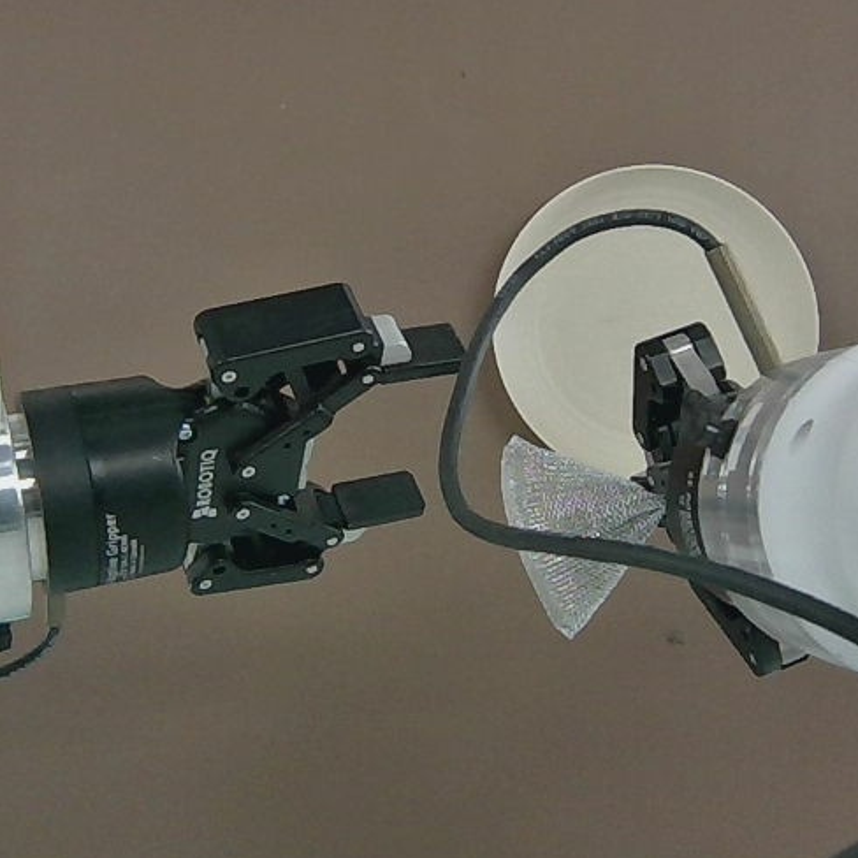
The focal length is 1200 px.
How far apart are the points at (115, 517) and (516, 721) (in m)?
0.487
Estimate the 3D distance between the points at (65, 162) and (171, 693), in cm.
38.5
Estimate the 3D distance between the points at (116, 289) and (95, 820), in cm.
36.5
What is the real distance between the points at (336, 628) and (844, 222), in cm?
46.5
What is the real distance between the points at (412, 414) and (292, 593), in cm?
15.0
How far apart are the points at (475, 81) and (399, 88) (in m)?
0.056
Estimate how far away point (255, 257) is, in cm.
86.8
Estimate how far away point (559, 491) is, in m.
0.491
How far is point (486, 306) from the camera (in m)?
0.852
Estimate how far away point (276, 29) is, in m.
0.883
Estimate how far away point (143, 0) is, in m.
0.886
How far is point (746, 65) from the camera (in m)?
0.881
